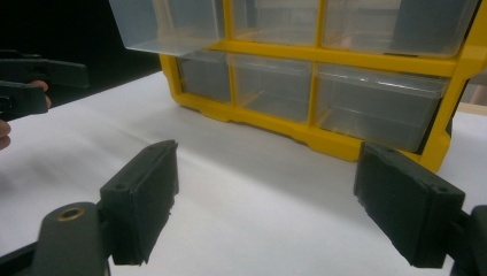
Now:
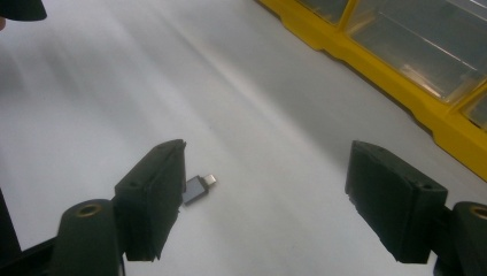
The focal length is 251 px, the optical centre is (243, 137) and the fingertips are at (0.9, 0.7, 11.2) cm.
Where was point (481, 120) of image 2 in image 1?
[326, 126]
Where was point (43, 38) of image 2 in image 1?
[30, 157]
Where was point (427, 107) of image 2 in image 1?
[296, 129]
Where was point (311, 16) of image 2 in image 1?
[218, 104]
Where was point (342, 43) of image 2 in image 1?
[239, 111]
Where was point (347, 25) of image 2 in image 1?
[238, 102]
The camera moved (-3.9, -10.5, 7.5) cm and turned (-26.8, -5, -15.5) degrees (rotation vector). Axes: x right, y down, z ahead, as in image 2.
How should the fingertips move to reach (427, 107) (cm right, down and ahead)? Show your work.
Same point in image 1: (296, 129)
Lens distortion: small
Corrected for the turn = (296, 129) rotated by (26.8, 5, 15.5) degrees = (345, 21)
Shift in y = 21 - 107 = -86 px
Pixels from centre = 21 - 137 = -116 px
Depth = (focal length * move down - pixels from centre * move ahead) / shift = (251 * (-10.5) - (-116) * 7.5) / (-86) = (-2635.5 - (-870)) / (-86) = -1765.5 / (-86) = 20.5 cm
Right of the camera ≈ 15.3 cm
Down from the camera ≈ -2.5 cm
Offset = (right, down, depth) - fingertips = (15.3, -2.5, 20.5) - (0.9, 0.7, 11.2) = (14.4, -3.2, 9.3) cm
Is that point where the fingertips would close? no
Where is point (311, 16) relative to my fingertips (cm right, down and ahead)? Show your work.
Same point in image 1: (218, 104)
Lens distortion: small
Corrected for the turn = (218, 104) rotated by (26.8, 5, 15.5) degrees = (267, -36)
Shift in y = -36 - 16 = -52 px
Pixels from centre = -36 - 137 = -173 px
Depth = (focal length * move down - pixels from centre * move ahead) / shift = (251 * (-10.5) - (-173) * 7.5) / (-52) = (-2635.5 - (-1297.5)) / (-52) = -1338 / (-52) = 25.7 cm
Right of the camera ≈ 7.1 cm
Down from the camera ≈ -12.6 cm
Offset = (right, down, depth) - fingertips = (7.1, -12.6, 25.7) - (0.9, 0.7, 11.2) = (6.2, -13.3, 14.5) cm
Is that point where the fingertips would close? no
